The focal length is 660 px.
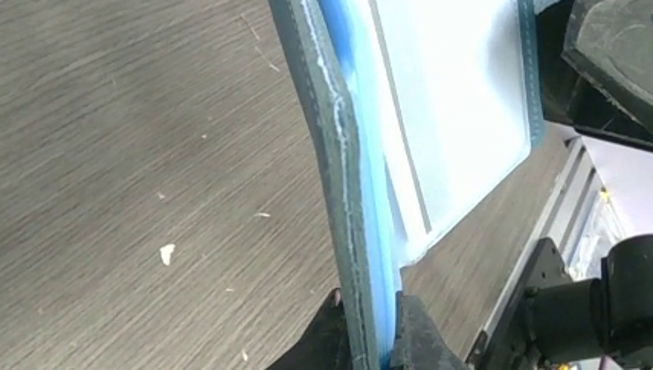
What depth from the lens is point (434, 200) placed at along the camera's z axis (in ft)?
0.577

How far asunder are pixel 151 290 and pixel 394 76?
0.606ft

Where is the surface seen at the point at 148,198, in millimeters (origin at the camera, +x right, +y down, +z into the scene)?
(-80, 7, 308)

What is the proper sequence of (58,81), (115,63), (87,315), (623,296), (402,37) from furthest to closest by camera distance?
(623,296) > (115,63) > (58,81) > (87,315) > (402,37)

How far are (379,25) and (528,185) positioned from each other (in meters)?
0.512

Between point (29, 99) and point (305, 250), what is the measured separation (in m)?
0.160

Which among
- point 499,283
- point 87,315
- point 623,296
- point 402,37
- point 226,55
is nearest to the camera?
point 402,37

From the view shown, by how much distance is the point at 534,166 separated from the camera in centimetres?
64.4

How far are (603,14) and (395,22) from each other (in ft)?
0.191

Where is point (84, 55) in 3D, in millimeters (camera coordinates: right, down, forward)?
(-107, -57, 307)

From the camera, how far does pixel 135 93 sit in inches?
12.61

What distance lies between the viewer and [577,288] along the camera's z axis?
1.633 feet

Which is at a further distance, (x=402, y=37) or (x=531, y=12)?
(x=531, y=12)

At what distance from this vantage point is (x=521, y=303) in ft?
1.706

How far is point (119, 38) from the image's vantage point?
324 millimetres

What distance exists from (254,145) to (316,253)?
7.1 centimetres

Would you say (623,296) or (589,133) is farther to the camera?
(623,296)

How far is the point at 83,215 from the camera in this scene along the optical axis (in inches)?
11.13

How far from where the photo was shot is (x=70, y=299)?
268mm

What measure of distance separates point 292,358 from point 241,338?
231 millimetres

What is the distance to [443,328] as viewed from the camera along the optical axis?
449 mm

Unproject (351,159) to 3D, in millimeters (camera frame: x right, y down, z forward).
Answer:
(4, -4, 97)
